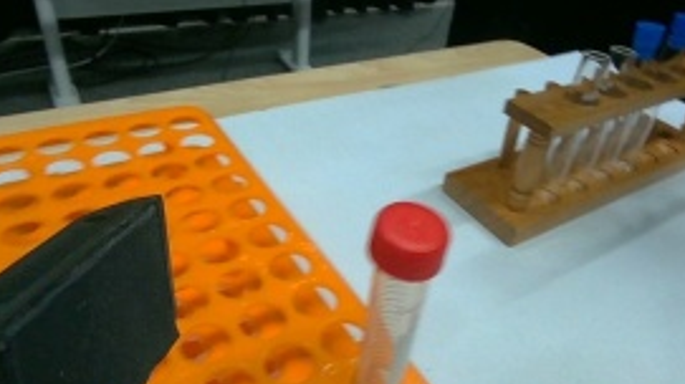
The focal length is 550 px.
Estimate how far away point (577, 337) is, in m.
0.287
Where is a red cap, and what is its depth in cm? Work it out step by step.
Pixel: (410, 231)
Edge pixels: (397, 277), (421, 205)
Size in pixels = √((421 - 397)² + (277 - 205)²) = 76 px
Actual size ≈ 2.1 cm
Depth = focal length · actual size / size in pixels = 550 · 2.1 / 76 = 15.2 cm
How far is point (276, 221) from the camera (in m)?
0.257
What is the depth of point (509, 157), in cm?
37.9
